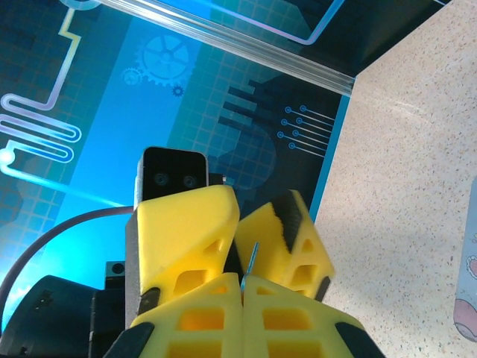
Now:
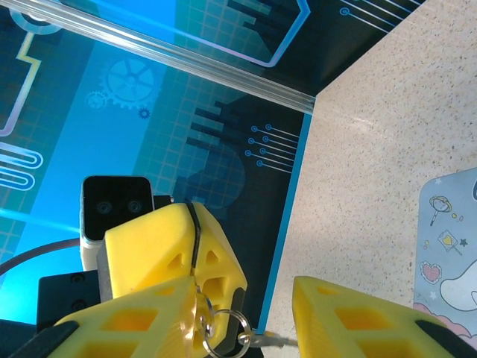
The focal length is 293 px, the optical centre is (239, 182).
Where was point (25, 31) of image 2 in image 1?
[67, 7]
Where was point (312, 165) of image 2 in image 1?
[347, 150]
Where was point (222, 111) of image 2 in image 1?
[256, 90]
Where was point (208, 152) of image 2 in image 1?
[240, 132]
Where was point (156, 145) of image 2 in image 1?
[189, 124]
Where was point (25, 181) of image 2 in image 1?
[65, 154]
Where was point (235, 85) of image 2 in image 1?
[271, 63]
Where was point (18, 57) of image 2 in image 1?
[60, 32]
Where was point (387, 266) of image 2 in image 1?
[425, 259]
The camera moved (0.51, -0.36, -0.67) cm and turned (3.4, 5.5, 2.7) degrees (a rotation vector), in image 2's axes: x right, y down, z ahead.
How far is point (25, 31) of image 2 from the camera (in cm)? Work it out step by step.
In image 1: (67, 7)
Lens distortion: small
Without the rotation = (67, 7) rotated by (-3.4, -5.5, -2.7) degrees = (25, 29)
Shift in y = 29 − 31 = -2 px, too small to triangulate
Estimated depth ≈ 72.2 cm
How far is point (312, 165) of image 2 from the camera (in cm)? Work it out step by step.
In image 1: (347, 150)
Lens distortion: small
Without the rotation = (347, 150) rotated by (-3.4, -5.5, -2.7) degrees = (314, 164)
Shift in x = 314 − 312 = 2 px, too small to triangulate
Estimated depth ≈ 69.1 cm
